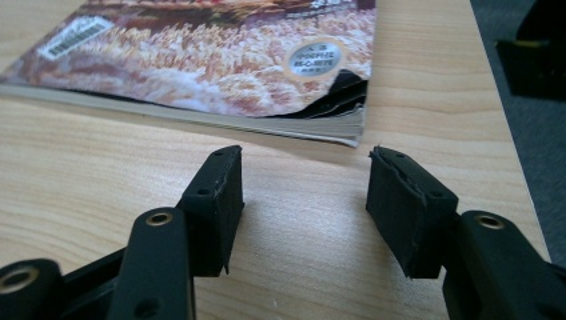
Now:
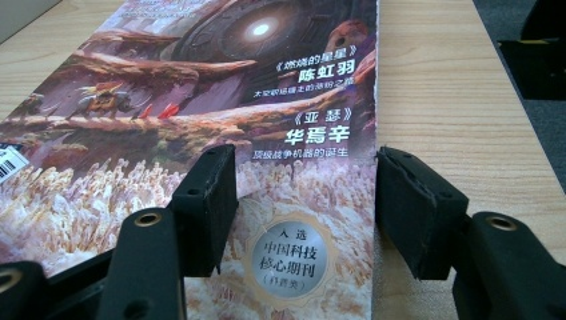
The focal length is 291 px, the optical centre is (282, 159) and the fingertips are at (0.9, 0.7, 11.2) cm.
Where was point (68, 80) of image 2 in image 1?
out of view
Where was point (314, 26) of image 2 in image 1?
out of view
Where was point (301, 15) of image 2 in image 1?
out of view
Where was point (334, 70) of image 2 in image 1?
out of view
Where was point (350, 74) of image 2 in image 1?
out of view
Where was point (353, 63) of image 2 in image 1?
out of view
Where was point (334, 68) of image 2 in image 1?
out of view
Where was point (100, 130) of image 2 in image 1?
[166, 9]
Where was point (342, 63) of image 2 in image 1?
out of view
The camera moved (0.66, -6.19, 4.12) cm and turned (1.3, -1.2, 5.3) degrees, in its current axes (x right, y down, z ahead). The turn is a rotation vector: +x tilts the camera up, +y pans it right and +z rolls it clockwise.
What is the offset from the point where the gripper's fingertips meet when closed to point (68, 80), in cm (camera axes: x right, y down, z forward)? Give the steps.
In image 1: out of view, so can't triangulate
Estimated depth ~ 16.6 cm
Right of the camera = (x - centre x) * depth / focal length = (68 - 282) * 16.6 / 291 = -12.2 cm
Down from the camera = (y - centre y) * depth / focal length = (80 - 159) * 16.6 / 291 = -4.5 cm
From the fingertips = (right, down, depth) - fingertips = (-12.2, -4.5, 16.6) - (0.9, 0.7, 11.2) = (-13.1, -5.2, 5.4) cm
Between the fingers? no
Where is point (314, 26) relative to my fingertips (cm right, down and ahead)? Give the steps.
In image 1: out of view, so can't triangulate
Estimated depth ~ 14.3 cm
Right of the camera = (x - centre x) * depth / focal length = (314 - 282) * 14.3 / 291 = 1.6 cm
Down from the camera = (y - centre y) * depth / focal length = (26 - 159) * 14.3 / 291 = -6.5 cm
From the fingertips = (right, down, depth) - fingertips = (1.6, -6.5, 14.3) - (0.9, 0.7, 11.2) = (0.7, -7.2, 3.1) cm
Between the fingers? no
